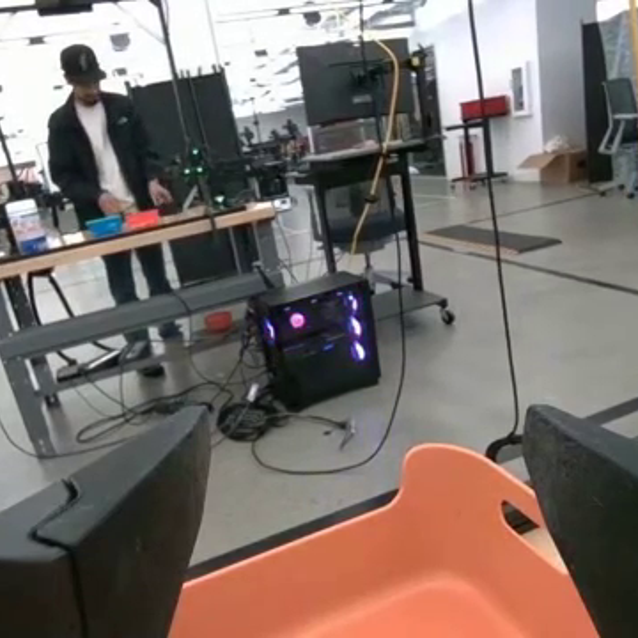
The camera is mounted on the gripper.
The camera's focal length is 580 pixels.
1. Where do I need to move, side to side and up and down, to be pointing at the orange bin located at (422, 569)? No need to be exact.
50 millimetres right, then 178 millimetres down
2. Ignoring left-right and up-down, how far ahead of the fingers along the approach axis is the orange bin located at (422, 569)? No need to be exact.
approximately 153 millimetres
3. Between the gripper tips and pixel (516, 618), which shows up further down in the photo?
pixel (516, 618)
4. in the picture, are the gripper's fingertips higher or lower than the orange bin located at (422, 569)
higher
